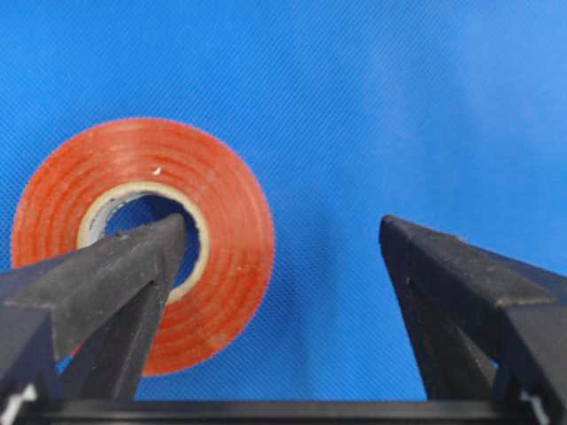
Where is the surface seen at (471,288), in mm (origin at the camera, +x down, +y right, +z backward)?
(14, 36, -103)

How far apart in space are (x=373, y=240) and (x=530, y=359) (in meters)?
0.102

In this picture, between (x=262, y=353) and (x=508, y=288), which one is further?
(x=262, y=353)

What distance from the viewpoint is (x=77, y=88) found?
0.613ft

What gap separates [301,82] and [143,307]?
9.6 centimetres

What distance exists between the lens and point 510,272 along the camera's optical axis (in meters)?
0.109

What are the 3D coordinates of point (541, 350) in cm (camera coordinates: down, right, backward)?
(2.2, 4.2, -8.7)

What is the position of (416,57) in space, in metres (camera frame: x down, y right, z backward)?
(-0.053, 0.050, -0.197)

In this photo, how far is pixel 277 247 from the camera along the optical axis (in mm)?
185

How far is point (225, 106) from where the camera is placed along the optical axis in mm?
190

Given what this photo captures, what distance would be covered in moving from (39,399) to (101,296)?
2.4cm

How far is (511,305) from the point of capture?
0.094 m

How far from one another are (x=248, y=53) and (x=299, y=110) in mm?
26

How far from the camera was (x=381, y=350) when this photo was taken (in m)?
0.185

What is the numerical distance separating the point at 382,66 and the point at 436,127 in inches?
1.11

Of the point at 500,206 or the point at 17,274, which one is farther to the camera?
the point at 500,206

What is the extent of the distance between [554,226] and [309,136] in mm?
90

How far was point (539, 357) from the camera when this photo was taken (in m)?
0.086

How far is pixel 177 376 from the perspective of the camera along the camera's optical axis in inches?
7.02

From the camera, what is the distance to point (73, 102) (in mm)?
186

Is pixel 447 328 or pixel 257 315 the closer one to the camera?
pixel 447 328
